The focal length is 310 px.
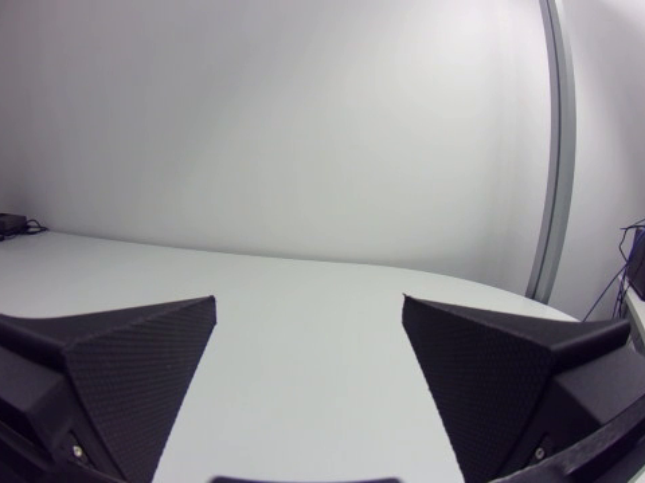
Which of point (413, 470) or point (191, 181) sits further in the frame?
point (191, 181)

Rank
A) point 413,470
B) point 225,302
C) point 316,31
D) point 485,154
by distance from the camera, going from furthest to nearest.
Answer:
1. point 485,154
2. point 316,31
3. point 225,302
4. point 413,470

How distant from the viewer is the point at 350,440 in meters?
0.252

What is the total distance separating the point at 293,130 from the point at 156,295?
49.8 cm

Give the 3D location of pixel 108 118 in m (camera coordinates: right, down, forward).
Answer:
(-0.641, -0.360, 0.697)

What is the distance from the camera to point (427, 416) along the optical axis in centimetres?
28.3

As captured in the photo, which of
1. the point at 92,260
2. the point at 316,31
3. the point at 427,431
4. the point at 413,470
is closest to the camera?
the point at 413,470

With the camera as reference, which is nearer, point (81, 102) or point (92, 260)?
point (92, 260)

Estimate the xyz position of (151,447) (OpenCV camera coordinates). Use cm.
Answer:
(-4.7, 5.8, 6.1)

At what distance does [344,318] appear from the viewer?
1.653 ft

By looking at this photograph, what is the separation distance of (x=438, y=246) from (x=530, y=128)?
46.8 centimetres

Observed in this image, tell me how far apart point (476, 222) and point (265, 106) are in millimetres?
652

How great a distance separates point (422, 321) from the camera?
0.097 m

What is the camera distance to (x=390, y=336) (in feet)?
1.491

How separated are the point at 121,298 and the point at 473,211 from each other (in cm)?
87.1

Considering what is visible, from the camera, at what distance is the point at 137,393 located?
0.193ft

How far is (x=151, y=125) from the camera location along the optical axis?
70.9 cm

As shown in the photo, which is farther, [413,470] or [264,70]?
[264,70]

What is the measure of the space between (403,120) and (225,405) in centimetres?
72.2

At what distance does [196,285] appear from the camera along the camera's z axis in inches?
22.51

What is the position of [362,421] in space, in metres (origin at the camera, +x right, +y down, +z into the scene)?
(0.042, 0.189, 0.278)

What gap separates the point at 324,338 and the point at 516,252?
0.722 m

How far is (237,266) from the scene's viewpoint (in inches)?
27.40
